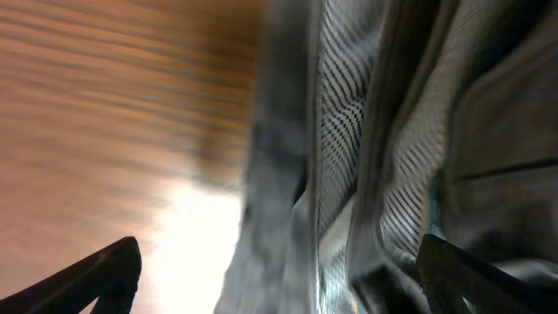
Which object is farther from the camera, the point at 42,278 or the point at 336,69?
the point at 42,278

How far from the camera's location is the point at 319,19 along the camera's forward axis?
11.5cm

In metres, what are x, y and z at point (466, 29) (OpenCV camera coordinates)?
(0.076, -0.051, 0.112)

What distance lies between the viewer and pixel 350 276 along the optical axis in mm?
140

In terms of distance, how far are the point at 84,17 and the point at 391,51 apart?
12.8 cm

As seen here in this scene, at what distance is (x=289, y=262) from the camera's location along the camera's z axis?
0.461 ft

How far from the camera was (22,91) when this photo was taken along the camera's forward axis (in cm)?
12.3

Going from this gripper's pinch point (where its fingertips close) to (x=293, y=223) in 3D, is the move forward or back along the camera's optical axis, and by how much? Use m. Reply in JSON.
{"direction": "forward", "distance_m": 0.041}

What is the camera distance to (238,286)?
144 millimetres

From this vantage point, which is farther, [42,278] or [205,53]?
[42,278]

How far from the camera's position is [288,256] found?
0.14m

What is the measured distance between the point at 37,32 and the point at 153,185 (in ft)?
0.26

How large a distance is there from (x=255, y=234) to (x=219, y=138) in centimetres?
5.0

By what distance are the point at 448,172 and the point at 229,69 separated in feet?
0.35

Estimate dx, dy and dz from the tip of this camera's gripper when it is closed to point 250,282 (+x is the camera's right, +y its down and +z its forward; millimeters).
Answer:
(-13, 29, 48)

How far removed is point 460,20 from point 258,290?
152 millimetres

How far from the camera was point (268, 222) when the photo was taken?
0.14 metres

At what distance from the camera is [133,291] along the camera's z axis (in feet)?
0.30

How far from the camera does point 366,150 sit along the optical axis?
0.13 metres

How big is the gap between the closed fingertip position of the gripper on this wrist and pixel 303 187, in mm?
44

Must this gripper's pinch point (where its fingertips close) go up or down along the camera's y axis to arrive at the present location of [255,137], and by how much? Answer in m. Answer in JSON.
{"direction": "up", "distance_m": 0.043}

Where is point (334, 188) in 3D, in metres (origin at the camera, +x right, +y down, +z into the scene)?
(0.027, 0.015, 0.131)

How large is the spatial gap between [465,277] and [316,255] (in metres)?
0.07

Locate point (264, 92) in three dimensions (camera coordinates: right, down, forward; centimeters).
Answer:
(-0.5, -2.8, 12.3)
